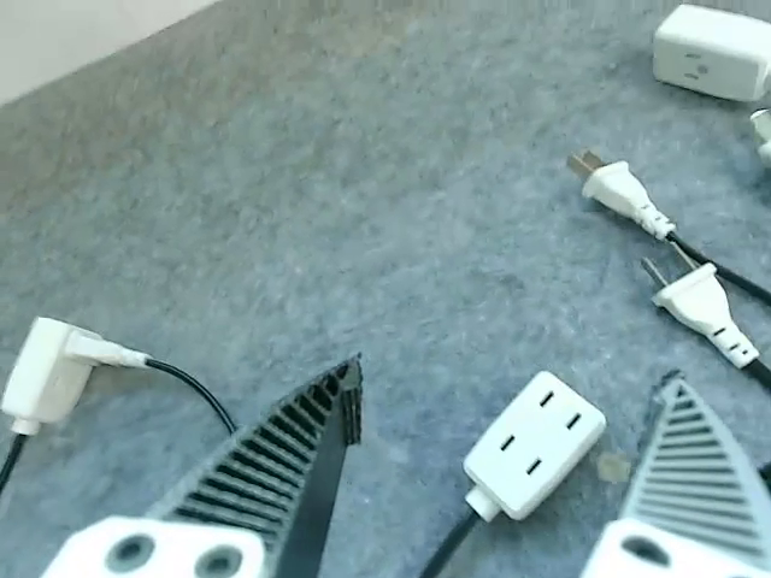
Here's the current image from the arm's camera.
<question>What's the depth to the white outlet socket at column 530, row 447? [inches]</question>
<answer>About 7.7 inches</answer>
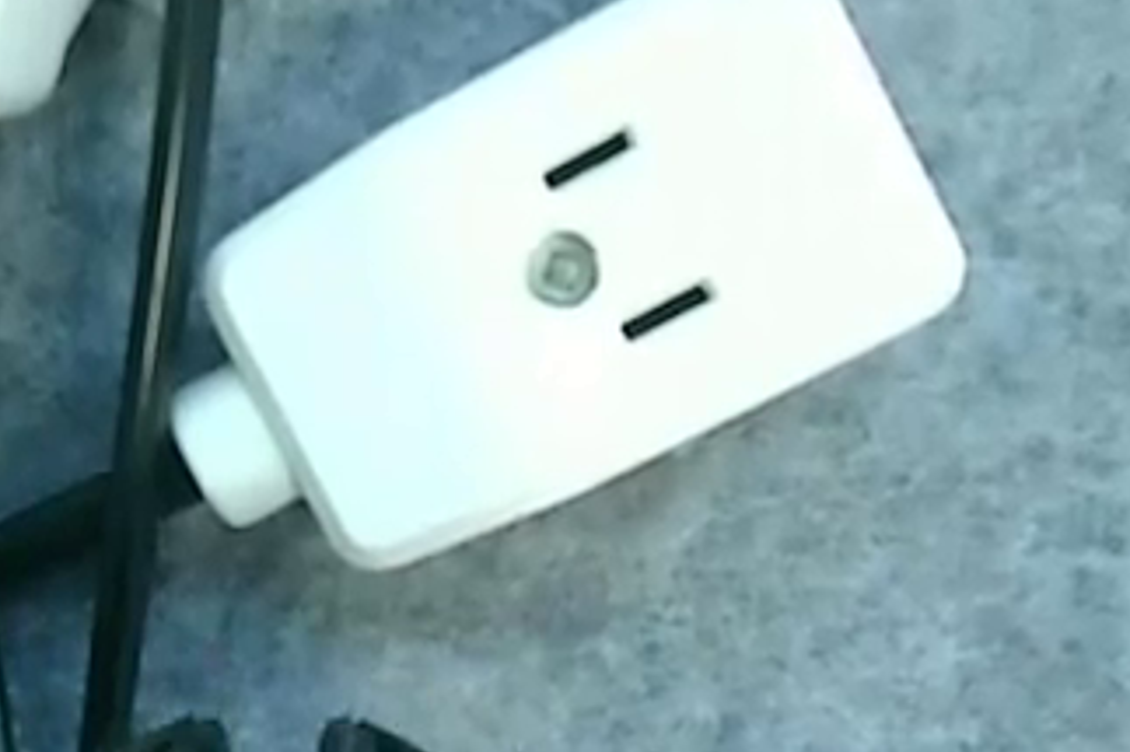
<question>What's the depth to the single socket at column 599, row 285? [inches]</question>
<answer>About 4.5 inches</answer>
